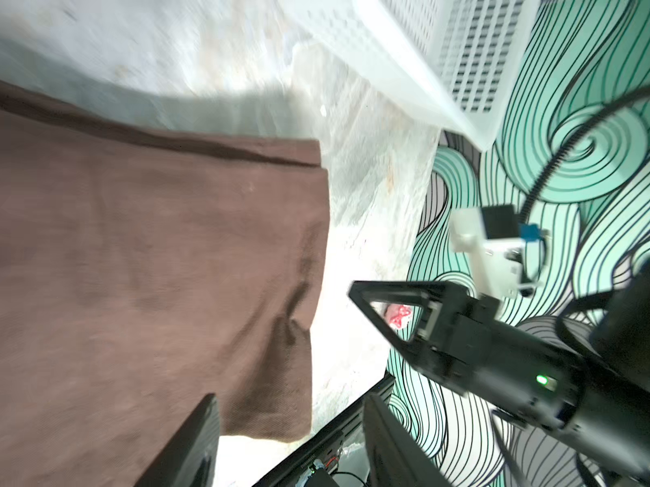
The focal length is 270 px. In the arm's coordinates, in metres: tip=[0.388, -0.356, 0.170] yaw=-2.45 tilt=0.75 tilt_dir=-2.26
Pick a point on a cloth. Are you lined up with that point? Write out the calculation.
Cloth: at (116, 254)
Where the gripper would land, going straight down: (178, 301)
Offset right in the image ~ -0.025 m
Offset up in the image ~ 0.032 m
Image right, in the arm's axes = (cos(yaw), sin(yaw)) = (cos(-2.45), sin(-2.45)) = (-0.770, -0.638)
Image up, in the arm's axes = (-sin(yaw), cos(yaw)) = (0.638, -0.770)
Move = offset right * image right + offset up * image up = -0.025 * (-0.770, -0.638) + 0.032 * (0.638, -0.770) = (0.040, -0.009) m
Goal = tip + move = (0.388, -0.356) + (0.040, -0.009) = (0.428, -0.365) m
Distance to move = sqrt(0.040**2 + (-0.009)**2) = 0.041 m
Lined up (within 0.02 m)? 0.041 >= 0.02, so no
